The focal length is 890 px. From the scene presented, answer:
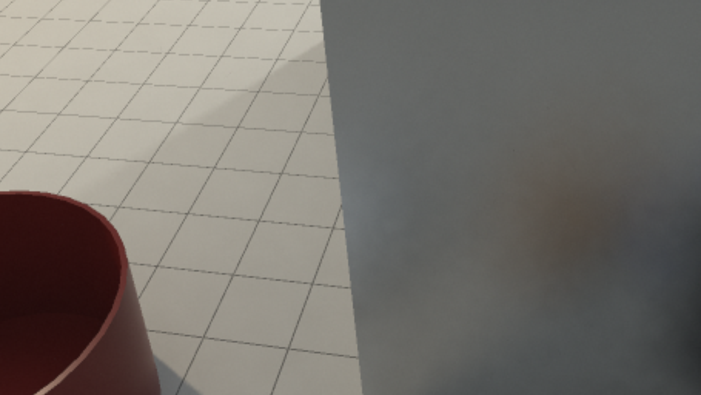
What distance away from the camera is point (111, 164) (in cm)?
66.9

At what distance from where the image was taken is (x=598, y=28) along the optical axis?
311 mm

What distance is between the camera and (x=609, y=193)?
0.36 meters

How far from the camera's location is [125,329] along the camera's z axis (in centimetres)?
42.8

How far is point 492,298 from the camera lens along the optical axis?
39.8 centimetres

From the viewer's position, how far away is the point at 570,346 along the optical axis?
41.8cm

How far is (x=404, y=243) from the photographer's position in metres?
0.38

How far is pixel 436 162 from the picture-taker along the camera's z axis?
35.0 cm
